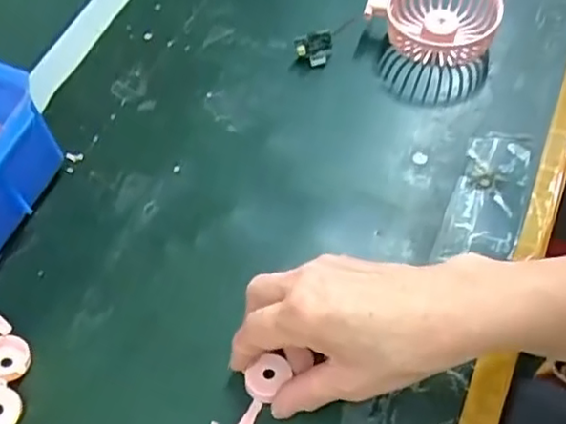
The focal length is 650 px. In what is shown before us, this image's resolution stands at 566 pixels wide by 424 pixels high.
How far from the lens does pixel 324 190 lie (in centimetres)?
46.3

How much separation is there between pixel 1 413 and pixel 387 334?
0.239m

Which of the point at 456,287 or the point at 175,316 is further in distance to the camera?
the point at 175,316

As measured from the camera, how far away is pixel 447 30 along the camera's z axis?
0.533 m

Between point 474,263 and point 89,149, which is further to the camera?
point 89,149

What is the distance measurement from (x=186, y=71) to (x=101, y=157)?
10.2 cm

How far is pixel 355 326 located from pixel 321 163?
0.183 meters

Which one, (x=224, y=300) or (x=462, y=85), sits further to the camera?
(x=462, y=85)

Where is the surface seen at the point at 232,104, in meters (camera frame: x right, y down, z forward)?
(-0.040, -0.085, 0.516)

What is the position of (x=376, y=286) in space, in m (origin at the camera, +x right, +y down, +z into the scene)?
(0.048, 0.039, 0.332)

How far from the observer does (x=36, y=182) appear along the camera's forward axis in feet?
1.500

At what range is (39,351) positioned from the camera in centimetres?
41.1

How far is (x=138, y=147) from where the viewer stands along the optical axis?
1.648 ft

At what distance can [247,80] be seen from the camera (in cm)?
53.8

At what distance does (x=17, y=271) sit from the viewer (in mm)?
445

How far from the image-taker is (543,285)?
33.1 cm

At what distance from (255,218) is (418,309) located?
171mm

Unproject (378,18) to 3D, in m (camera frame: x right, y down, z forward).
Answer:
(0.077, -0.155, 0.530)

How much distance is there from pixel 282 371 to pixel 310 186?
0.145 m

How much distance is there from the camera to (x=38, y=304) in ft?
1.407

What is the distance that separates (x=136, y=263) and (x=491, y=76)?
31.0 centimetres

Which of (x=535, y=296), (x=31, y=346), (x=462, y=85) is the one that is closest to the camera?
(x=535, y=296)

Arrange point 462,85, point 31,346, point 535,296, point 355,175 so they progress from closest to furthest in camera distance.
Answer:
1. point 535,296
2. point 31,346
3. point 355,175
4. point 462,85
